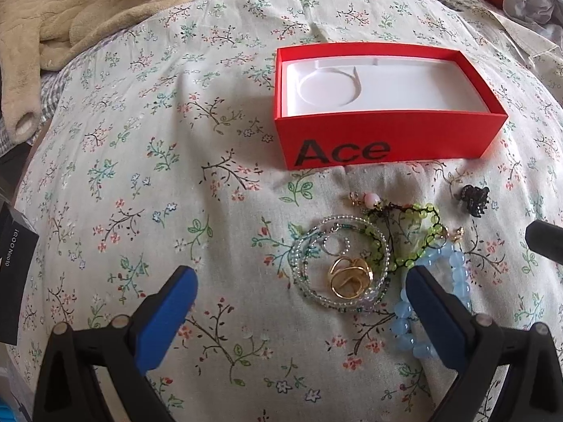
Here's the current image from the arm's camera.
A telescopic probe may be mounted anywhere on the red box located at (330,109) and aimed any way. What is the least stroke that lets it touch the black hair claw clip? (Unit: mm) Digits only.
28
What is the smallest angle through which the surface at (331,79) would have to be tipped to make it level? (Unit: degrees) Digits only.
8
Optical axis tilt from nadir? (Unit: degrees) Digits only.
25
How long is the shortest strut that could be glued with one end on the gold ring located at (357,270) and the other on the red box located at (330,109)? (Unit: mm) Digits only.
69
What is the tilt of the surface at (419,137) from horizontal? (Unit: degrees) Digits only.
90
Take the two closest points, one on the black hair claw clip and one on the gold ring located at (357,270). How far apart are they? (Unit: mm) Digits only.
91
